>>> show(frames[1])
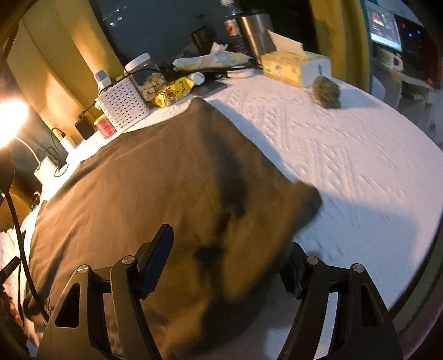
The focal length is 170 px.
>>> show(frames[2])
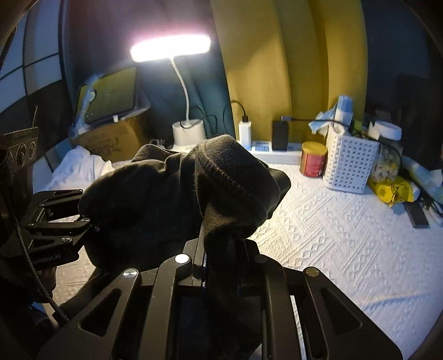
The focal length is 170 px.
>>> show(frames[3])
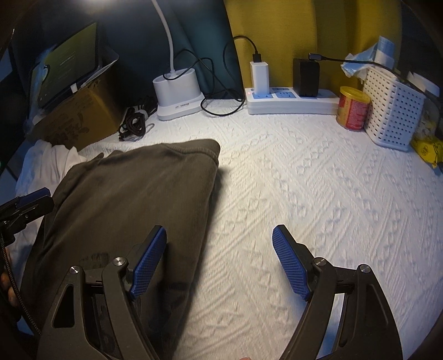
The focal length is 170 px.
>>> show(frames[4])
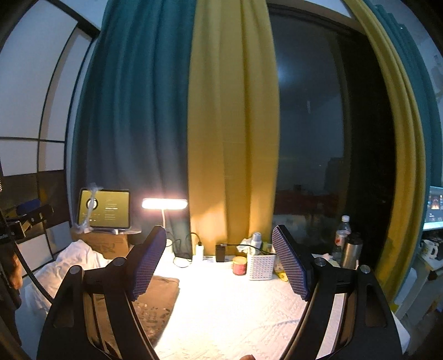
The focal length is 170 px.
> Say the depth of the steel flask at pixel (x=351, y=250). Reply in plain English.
The steel flask at pixel (x=351, y=250) lies at roughly 46.3 cm from the camera.
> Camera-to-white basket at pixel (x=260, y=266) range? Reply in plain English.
Measured from the camera, the white basket at pixel (x=260, y=266) is 55.2 cm away.
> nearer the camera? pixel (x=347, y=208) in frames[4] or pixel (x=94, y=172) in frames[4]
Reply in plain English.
Between pixel (x=347, y=208) in frames[4] and pixel (x=94, y=172) in frames[4], the one more in the foreground is pixel (x=94, y=172) in frames[4].
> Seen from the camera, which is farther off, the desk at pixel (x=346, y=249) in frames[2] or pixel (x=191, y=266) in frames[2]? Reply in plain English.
When the desk at pixel (x=346, y=249) in frames[2] and pixel (x=191, y=266) in frames[2] are compared by camera distance, the farther is the desk at pixel (x=346, y=249) in frames[2].
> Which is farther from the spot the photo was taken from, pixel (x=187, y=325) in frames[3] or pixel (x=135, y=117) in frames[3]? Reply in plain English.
Between pixel (x=187, y=325) in frames[3] and pixel (x=135, y=117) in frames[3], the one lying at greater depth is pixel (x=135, y=117) in frames[3].
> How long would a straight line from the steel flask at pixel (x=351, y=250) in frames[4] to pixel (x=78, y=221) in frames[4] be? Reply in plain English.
Going straight from the steel flask at pixel (x=351, y=250) in frames[4] to pixel (x=78, y=221) in frames[4] covers 108.0 cm.
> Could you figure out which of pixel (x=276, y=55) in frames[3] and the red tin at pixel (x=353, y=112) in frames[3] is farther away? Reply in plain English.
Between the red tin at pixel (x=353, y=112) in frames[3] and pixel (x=276, y=55) in frames[3], the one that lies farther from the camera is pixel (x=276, y=55) in frames[3].
